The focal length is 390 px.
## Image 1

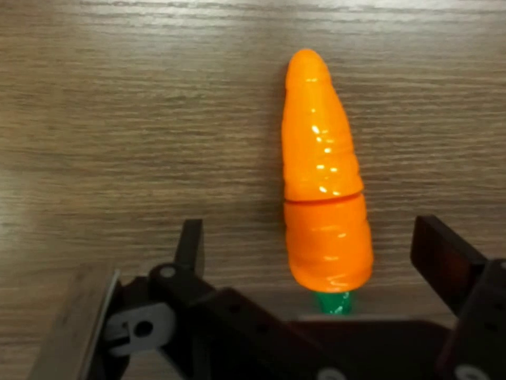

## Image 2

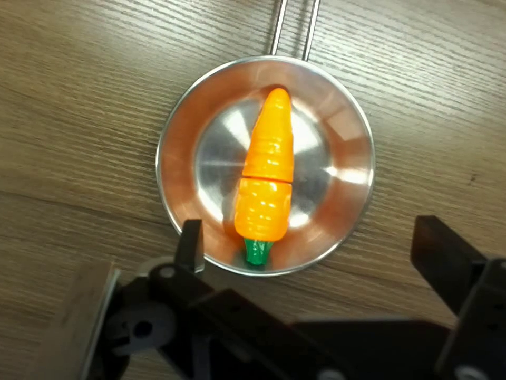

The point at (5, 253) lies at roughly twenty-seven centimetres from the camera.
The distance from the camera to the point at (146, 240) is twenty-seven centimetres.
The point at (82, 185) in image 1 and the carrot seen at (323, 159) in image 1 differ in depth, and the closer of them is the carrot seen at (323, 159) in image 1.
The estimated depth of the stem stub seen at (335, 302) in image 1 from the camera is sixteen centimetres.
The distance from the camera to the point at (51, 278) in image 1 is nineteen centimetres.
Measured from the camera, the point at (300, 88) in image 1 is fifteen centimetres away.
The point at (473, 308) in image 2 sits ten centimetres from the camera.
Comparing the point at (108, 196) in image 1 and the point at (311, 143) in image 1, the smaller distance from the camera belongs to the point at (311, 143) in image 1.
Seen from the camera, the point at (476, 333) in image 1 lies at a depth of eight centimetres.
